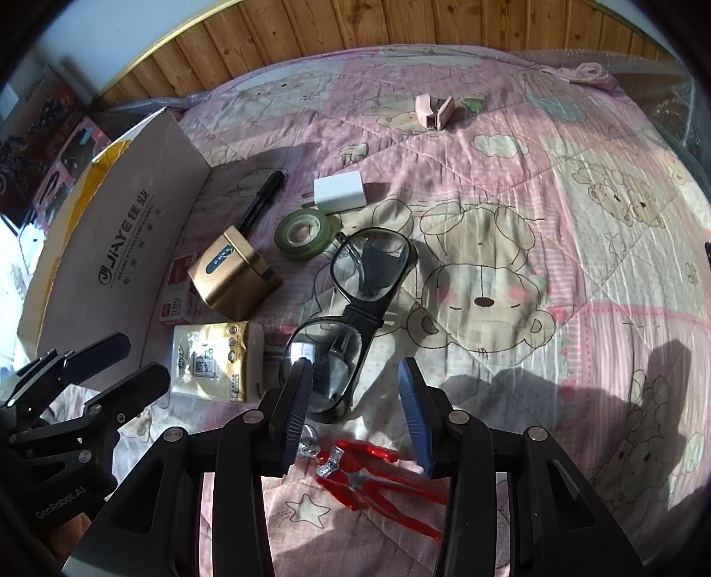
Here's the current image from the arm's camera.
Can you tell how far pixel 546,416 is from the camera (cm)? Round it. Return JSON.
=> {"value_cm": 14}
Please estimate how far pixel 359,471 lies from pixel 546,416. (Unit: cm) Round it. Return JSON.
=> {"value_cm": 13}
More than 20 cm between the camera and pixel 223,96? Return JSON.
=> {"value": true}
